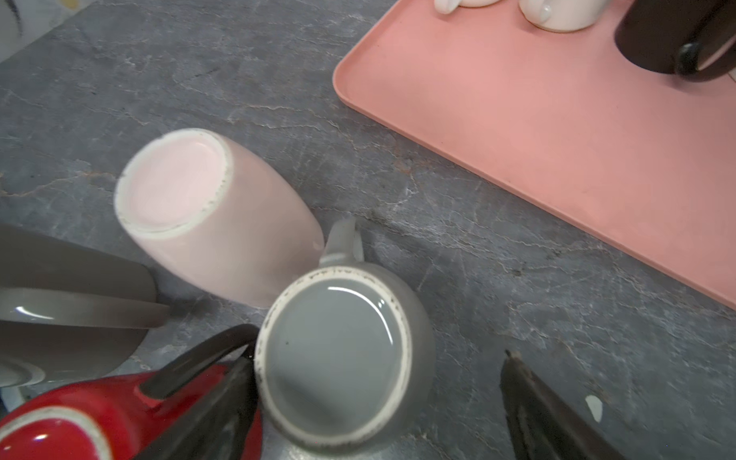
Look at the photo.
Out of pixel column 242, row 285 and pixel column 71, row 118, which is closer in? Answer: pixel column 242, row 285
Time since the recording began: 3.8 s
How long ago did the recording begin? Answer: The recording began 3.8 s ago.
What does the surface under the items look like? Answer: It is a dark grey surface with thin, light veins like marble or stone.
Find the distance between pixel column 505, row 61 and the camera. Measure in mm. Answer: 256 mm
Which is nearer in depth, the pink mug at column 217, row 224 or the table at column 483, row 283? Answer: the pink mug
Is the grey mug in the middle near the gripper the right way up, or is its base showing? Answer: Its base is showing.
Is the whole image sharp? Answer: No, parts are blurry.
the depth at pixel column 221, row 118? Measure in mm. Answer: 275 mm
